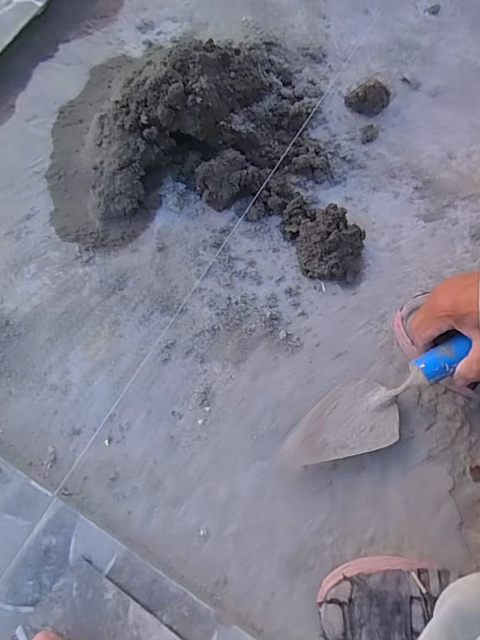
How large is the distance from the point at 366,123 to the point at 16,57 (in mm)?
484

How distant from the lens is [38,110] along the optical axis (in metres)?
0.551

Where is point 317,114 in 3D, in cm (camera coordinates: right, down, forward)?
(10.8, -28.7, 56.3)

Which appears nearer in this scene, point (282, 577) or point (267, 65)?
point (282, 577)

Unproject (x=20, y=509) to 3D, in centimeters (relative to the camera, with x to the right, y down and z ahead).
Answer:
(-24.0, 20.7, 44.0)

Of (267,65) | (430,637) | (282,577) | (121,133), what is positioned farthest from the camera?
(267,65)

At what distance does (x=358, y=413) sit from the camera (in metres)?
0.465

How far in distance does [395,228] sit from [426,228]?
4.0cm

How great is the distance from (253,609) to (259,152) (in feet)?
1.791

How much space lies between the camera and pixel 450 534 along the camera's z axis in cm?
45.4

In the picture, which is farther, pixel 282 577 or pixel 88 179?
pixel 88 179

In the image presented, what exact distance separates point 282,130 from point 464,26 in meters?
0.330

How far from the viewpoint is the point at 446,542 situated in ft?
1.484

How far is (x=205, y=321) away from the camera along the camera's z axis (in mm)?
507

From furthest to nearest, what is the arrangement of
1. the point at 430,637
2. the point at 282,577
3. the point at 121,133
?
1. the point at 121,133
2. the point at 282,577
3. the point at 430,637

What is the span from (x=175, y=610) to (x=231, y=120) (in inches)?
22.56

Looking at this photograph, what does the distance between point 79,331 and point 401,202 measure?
45.3 cm

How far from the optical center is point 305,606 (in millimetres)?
438

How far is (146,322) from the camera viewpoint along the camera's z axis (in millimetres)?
503

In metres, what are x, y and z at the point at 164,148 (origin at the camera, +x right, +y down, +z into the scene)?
(-0.097, -0.219, 0.513)

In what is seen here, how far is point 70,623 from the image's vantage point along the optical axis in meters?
0.397

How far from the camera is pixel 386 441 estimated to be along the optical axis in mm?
456
